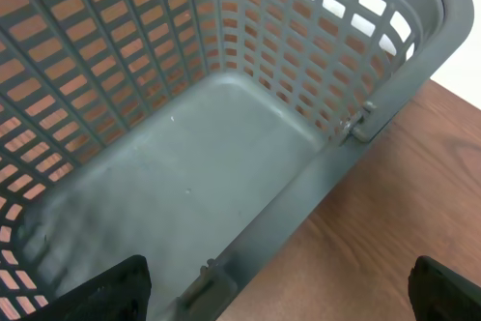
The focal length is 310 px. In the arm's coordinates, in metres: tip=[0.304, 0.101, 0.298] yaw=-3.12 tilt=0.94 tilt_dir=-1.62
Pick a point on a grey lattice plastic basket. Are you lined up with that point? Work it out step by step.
Grey lattice plastic basket: at (190, 161)
Where the gripper would land if lowered straight down: (253, 312)
Gap right in the picture ≈ -0.092 m
Gap up in the picture ≈ 0.180 m
Picture right, in the arm's axes = (cos(yaw), sin(yaw)) = (cos(-3.12), sin(-3.12)) = (-1.000, -0.022)
Picture up, in the arm's axes = (-sin(yaw), cos(yaw)) = (0.022, -1.000)
Move = gap right * picture right + gap up * picture up = -0.092 * (-1.000, -0.022) + 0.180 * (0.022, -1.000) = (0.096, -0.178) m
Target = tip + move = (0.304, 0.101) + (0.096, -0.178) = (0.400, -0.077) m
Distance to move = sqrt(0.096^2 + (-0.178)^2) = 0.202 m
Lined up (within 0.02 m)? 0.202 >= 0.02, so no
